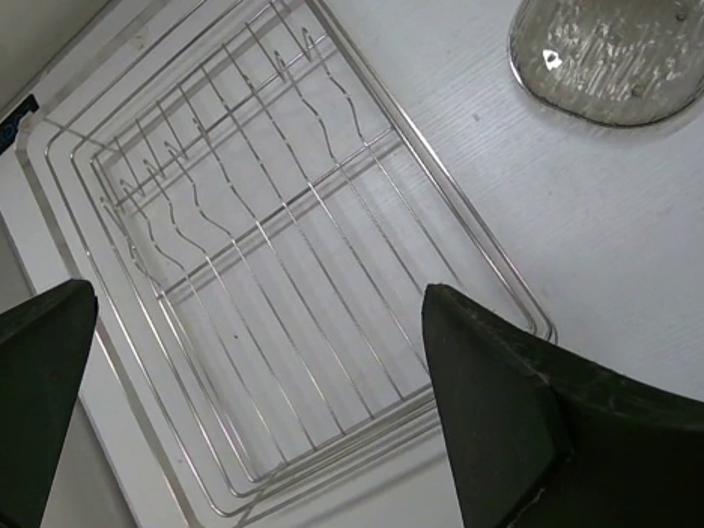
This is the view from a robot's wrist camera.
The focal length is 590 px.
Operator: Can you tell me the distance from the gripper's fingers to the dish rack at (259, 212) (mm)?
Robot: 416 mm.
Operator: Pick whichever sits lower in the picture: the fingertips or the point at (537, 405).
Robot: The point at (537, 405).
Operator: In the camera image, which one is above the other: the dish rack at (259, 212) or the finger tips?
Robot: The dish rack at (259, 212).
